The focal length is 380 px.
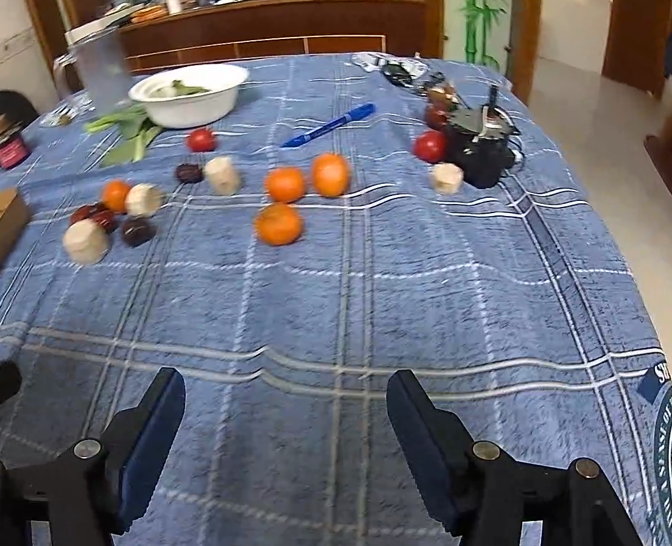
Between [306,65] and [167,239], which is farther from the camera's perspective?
[306,65]

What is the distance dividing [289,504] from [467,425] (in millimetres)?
99

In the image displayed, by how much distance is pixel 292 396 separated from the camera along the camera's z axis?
0.194 meters

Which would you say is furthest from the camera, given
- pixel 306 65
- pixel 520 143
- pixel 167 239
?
pixel 306 65

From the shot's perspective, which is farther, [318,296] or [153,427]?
[318,296]

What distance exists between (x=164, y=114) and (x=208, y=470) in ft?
1.285

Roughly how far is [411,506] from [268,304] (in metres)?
0.149

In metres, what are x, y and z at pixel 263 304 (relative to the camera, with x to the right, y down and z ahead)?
(-0.047, 0.020, 0.236)

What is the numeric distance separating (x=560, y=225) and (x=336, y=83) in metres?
0.366

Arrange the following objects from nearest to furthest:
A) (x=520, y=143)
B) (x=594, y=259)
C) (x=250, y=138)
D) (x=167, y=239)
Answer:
(x=594, y=259), (x=167, y=239), (x=520, y=143), (x=250, y=138)

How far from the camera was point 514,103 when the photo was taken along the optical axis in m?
0.428

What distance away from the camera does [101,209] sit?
293 mm

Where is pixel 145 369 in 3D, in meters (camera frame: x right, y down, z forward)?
(-0.116, 0.060, 0.203)

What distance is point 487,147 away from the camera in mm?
283

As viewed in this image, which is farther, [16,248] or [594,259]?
[16,248]

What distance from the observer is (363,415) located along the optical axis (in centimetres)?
18.6

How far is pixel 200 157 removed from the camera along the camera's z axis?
349 millimetres

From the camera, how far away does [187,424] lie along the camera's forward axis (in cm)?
18.0

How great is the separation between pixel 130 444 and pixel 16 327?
25.9cm

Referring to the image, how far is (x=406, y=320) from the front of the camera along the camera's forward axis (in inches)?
8.89

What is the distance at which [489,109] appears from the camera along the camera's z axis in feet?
0.937

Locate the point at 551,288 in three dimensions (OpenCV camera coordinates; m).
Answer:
(0.154, 0.010, 0.234)

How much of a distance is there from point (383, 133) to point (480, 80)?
0.258 metres
